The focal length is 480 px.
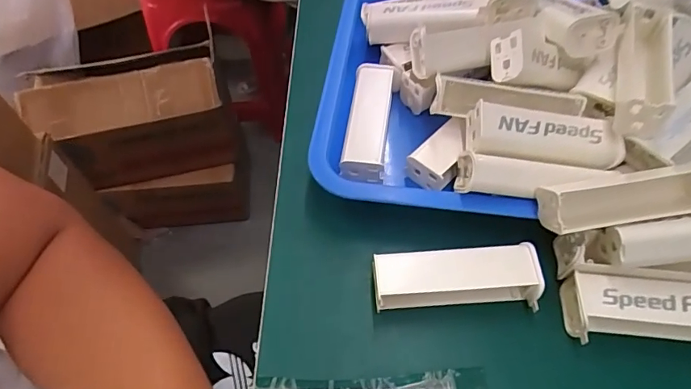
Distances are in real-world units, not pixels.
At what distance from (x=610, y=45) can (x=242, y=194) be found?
35.79 inches

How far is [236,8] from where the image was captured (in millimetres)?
998

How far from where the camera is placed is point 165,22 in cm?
102.0

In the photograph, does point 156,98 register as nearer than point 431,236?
No

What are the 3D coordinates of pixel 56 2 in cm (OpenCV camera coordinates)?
(-67.6, -45.1, 111.5)

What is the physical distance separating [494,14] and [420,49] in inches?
2.59

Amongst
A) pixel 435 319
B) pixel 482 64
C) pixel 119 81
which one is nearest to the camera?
pixel 435 319

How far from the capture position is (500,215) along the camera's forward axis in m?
0.31

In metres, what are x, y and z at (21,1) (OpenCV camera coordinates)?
(-0.743, -0.443, 1.092)

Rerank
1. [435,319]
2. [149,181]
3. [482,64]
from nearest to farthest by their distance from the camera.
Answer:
[435,319]
[482,64]
[149,181]

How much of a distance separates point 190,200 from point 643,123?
0.99 m

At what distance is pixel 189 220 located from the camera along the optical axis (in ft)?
3.86

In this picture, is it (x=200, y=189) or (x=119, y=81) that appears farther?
(x=200, y=189)

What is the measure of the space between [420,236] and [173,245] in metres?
0.93

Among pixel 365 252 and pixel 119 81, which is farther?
pixel 119 81

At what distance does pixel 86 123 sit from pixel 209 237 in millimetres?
379

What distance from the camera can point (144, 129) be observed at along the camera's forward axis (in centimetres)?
93.5

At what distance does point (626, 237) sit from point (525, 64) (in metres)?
0.14

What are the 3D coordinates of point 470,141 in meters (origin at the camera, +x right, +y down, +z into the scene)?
(0.085, -0.036, 0.326)

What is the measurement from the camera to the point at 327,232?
32.5 cm

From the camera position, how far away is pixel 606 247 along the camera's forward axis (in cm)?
28.9

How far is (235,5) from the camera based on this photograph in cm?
99.0

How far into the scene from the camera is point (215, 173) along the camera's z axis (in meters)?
1.07
